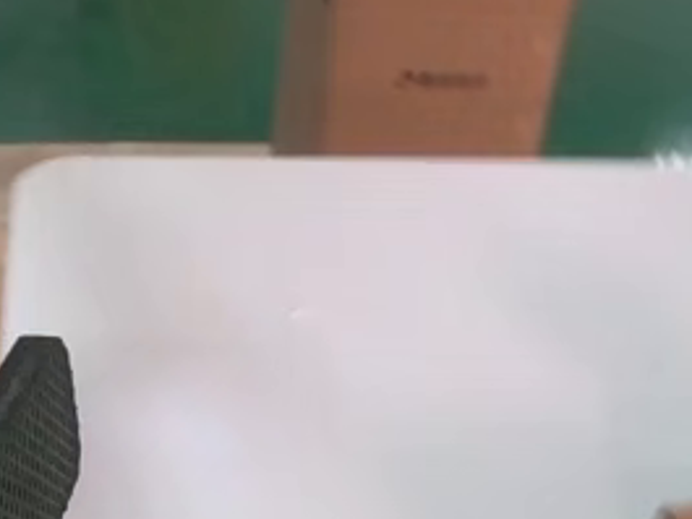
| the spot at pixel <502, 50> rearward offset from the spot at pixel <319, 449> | 625 mm |
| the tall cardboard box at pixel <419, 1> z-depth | 1215 mm |
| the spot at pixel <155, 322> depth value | 717 mm |
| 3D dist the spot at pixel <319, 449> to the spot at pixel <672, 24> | 2517 mm |
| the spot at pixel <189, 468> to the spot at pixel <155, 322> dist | 126 mm |
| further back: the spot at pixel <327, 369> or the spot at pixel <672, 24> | the spot at pixel <672, 24> |
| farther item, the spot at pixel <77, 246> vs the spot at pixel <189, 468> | the spot at pixel <77, 246> |
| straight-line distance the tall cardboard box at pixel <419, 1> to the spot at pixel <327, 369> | 628 mm |
